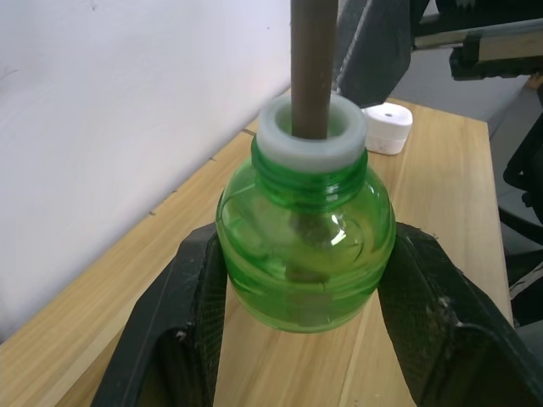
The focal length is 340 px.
**Width across the bottle located at [305, 246], please.
1: 4 centimetres 2: 31 centimetres 3: 16 centimetres 4: 8 centimetres**
1

